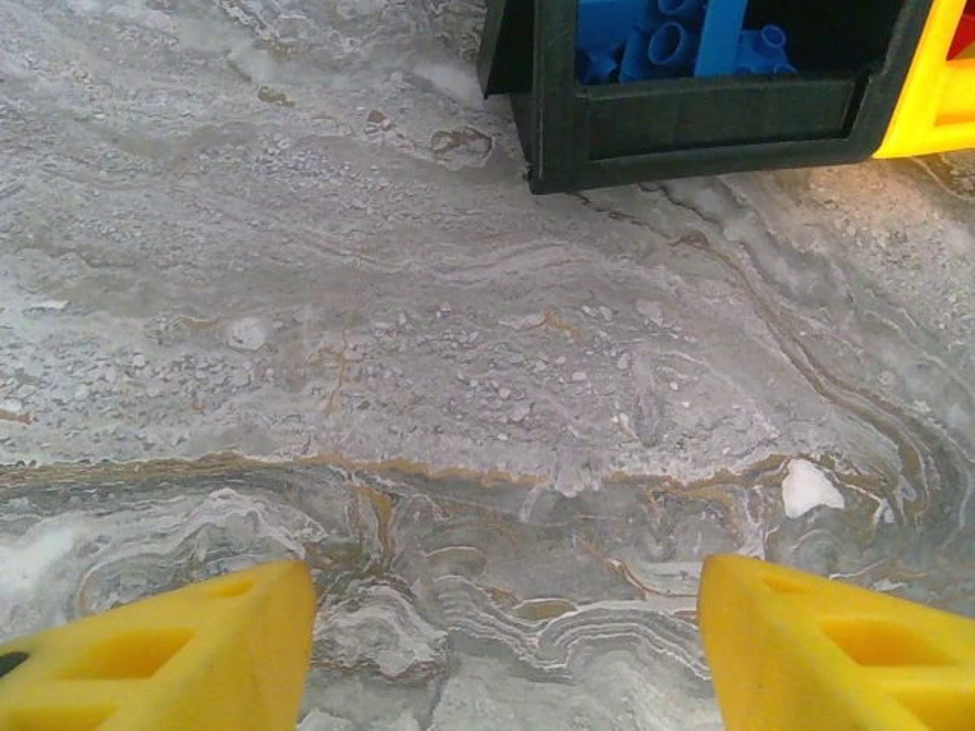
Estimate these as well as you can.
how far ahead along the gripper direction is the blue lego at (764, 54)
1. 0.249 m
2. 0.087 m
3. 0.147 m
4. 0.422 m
3
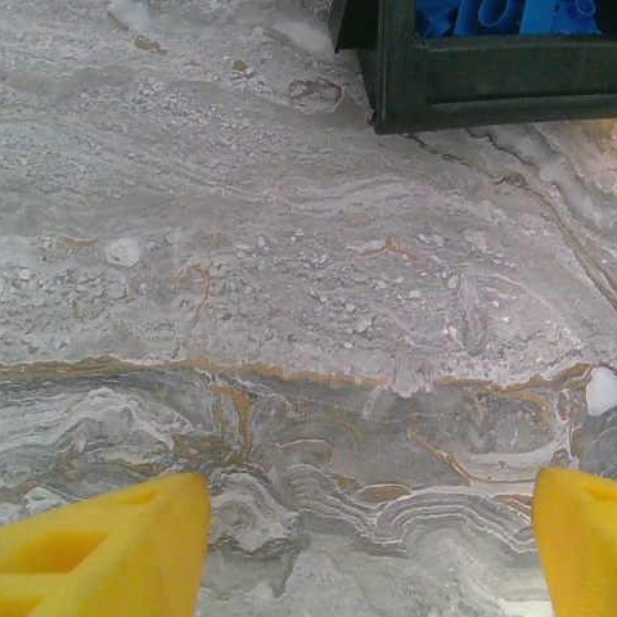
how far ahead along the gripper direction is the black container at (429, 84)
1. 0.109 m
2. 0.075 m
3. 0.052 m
1
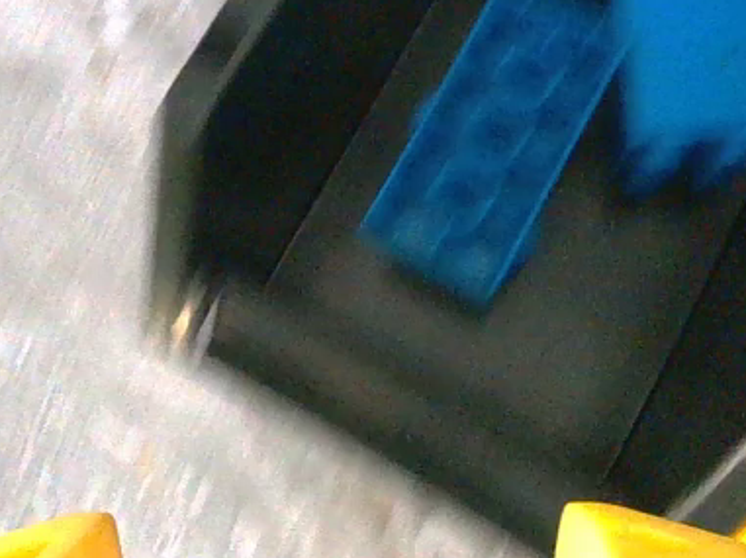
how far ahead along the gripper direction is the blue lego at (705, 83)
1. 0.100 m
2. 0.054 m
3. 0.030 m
1
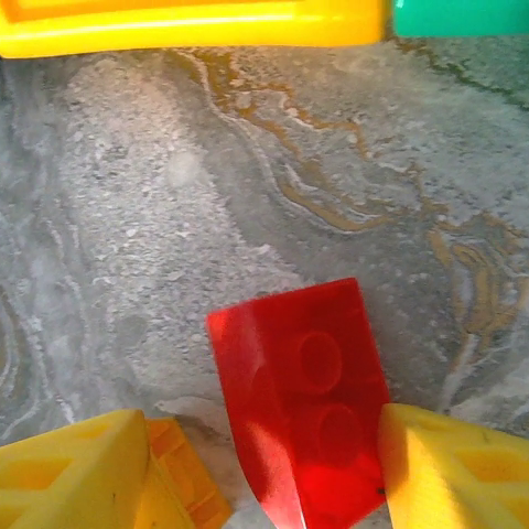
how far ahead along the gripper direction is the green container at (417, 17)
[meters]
0.030 m
